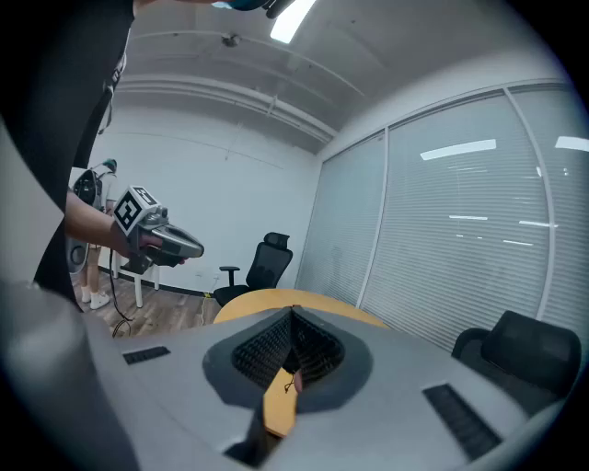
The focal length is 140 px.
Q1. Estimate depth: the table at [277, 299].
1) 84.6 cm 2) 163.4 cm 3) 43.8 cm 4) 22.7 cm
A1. 1)

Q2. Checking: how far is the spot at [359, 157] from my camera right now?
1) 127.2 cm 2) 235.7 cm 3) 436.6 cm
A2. 1)

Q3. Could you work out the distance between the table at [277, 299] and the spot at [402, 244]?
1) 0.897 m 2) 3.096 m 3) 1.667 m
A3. 1)

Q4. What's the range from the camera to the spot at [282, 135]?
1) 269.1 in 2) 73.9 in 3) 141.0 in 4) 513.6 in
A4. 2)

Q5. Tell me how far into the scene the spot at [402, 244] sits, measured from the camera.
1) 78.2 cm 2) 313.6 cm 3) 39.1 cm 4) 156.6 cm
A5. 1)

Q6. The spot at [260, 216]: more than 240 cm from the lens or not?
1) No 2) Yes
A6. 1)

